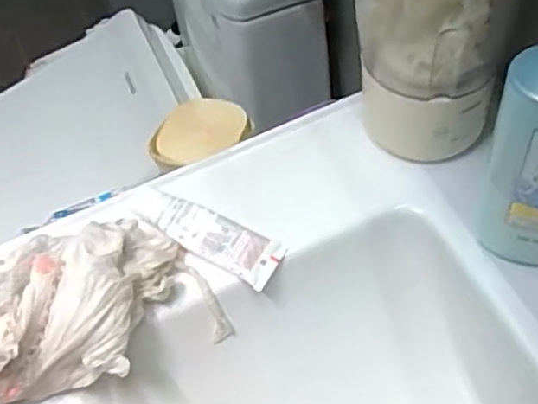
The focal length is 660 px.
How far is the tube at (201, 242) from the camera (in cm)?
55.8
